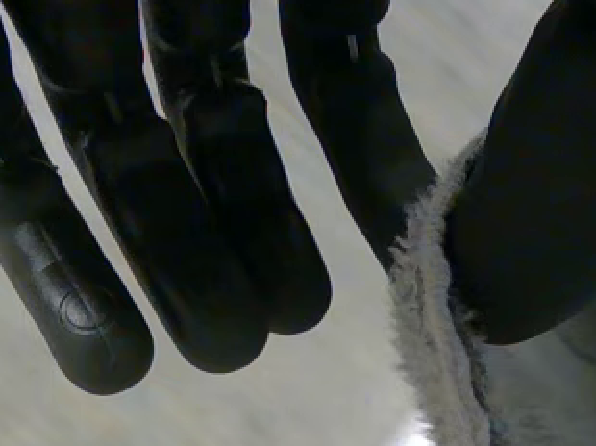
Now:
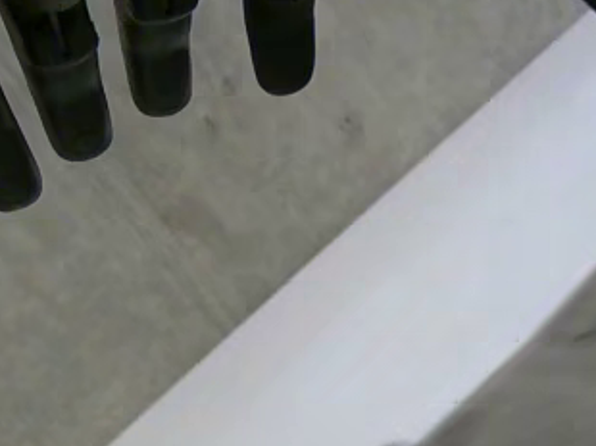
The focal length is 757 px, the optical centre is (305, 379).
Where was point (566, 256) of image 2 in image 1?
out of view
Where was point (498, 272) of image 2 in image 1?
out of view
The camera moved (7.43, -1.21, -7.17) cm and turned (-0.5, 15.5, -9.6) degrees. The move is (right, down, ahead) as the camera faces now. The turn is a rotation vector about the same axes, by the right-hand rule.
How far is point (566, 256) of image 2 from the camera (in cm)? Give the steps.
Same point in image 1: out of view, so can't triangulate
Depth by eye: about 39.6 cm
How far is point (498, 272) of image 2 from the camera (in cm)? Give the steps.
Same point in image 1: out of view, so can't triangulate
Depth by eye: about 43.1 cm
